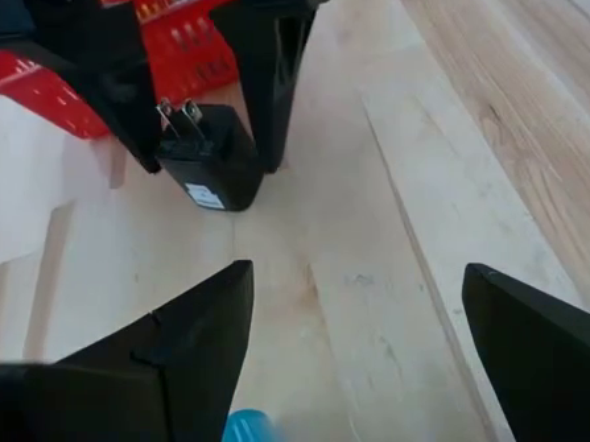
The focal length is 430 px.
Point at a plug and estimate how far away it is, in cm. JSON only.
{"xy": [207, 165], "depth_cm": 17.2}
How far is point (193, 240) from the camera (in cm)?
19.7
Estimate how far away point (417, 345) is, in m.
0.149
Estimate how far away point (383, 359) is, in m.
0.149
